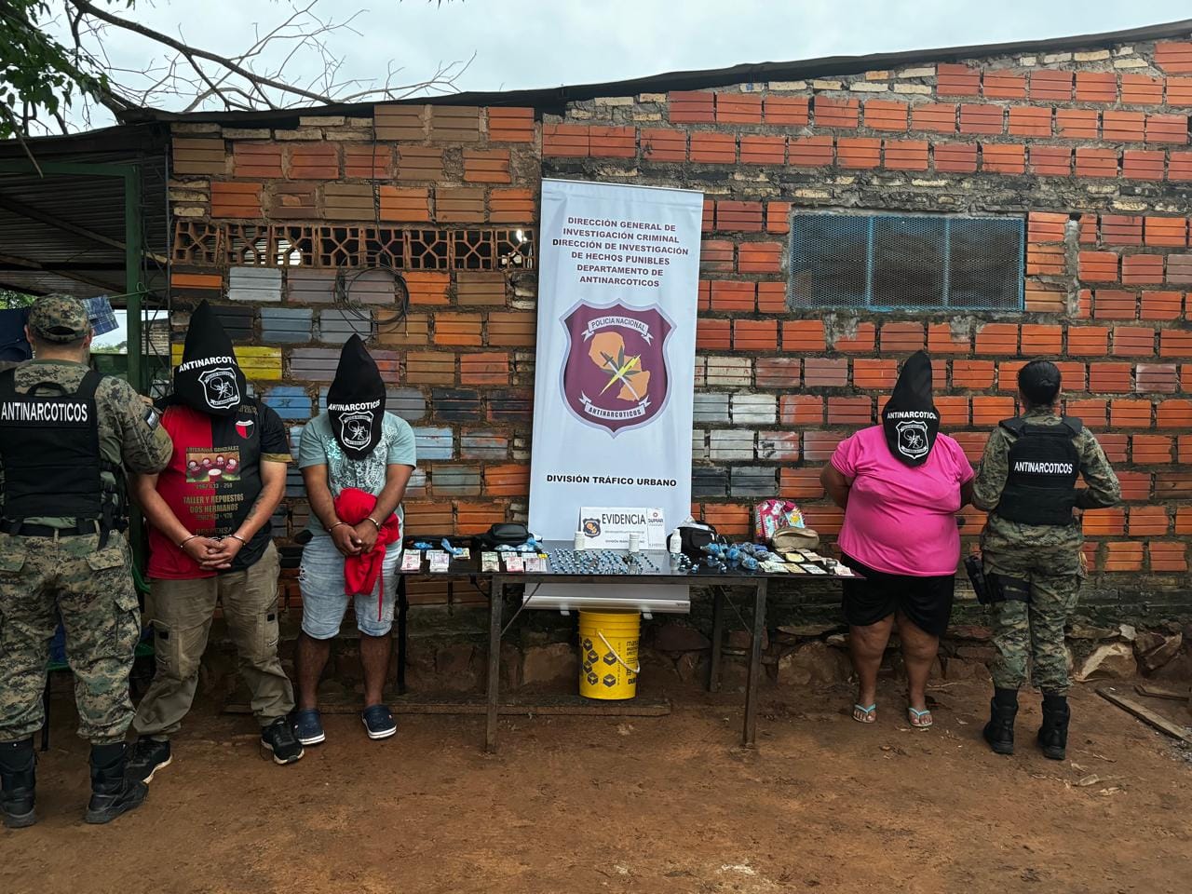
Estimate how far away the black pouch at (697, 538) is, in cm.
436.7
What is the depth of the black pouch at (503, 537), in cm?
436.7
